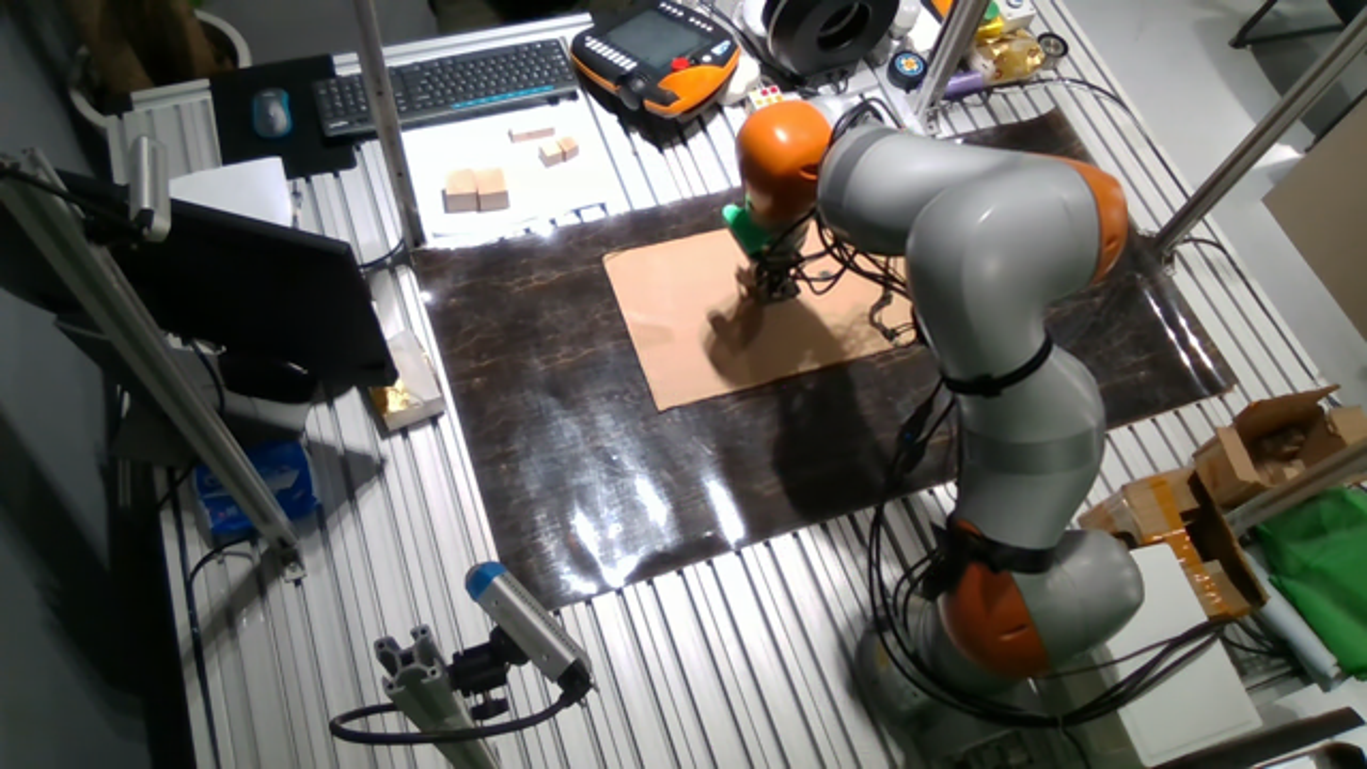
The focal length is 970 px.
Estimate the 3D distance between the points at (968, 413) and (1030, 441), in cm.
6.5
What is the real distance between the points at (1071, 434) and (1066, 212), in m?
0.206
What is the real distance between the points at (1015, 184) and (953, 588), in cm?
39.7
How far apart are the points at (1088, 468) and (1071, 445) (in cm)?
3.7
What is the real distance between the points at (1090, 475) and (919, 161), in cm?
35.1
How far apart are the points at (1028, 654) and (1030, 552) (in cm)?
10.6
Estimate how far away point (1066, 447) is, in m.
0.901
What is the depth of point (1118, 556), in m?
1.007
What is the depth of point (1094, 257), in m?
0.861
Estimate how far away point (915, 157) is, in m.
0.986
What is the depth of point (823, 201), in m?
1.068
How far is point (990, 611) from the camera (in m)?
0.944
